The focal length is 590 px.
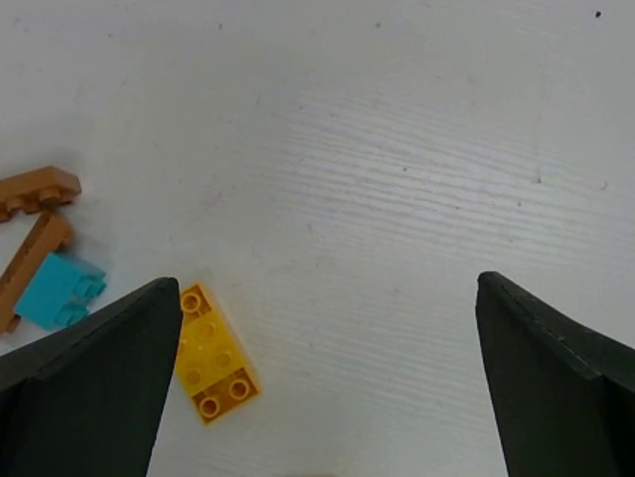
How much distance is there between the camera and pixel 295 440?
30.5 centimetres

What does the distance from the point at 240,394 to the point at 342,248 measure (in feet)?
0.291

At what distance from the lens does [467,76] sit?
0.319m

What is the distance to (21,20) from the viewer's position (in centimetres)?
32.1

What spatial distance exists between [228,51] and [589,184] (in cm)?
21.1

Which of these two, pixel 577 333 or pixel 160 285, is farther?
pixel 160 285

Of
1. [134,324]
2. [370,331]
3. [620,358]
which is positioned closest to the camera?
[620,358]

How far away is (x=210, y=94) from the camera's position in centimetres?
31.9

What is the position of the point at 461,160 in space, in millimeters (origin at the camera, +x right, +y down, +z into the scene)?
(78, -43, 316)

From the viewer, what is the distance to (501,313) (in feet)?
0.401

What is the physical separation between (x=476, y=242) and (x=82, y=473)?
24.9 cm

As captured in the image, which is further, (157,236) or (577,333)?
(157,236)

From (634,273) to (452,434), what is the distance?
0.131 metres

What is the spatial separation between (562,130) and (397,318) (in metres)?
0.139

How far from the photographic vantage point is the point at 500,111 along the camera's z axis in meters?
0.318

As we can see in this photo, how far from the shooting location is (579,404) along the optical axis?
8.2cm

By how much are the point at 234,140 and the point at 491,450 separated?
0.692 feet

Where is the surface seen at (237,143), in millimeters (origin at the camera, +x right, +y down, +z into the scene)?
(-42, -51, 317)

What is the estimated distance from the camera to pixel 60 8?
0.322 metres

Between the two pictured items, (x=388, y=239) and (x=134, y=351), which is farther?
(x=388, y=239)

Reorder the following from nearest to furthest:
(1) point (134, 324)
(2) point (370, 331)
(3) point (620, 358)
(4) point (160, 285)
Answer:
(3) point (620, 358), (1) point (134, 324), (4) point (160, 285), (2) point (370, 331)

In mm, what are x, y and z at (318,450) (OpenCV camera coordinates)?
(1, 108, 305)

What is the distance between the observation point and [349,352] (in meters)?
0.308
